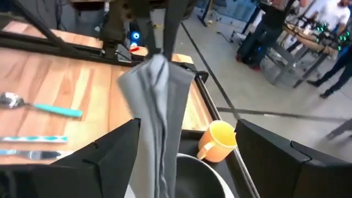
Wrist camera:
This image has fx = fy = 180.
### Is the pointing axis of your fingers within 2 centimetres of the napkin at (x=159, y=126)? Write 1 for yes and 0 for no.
0

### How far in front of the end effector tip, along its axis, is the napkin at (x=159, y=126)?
4.2 centimetres

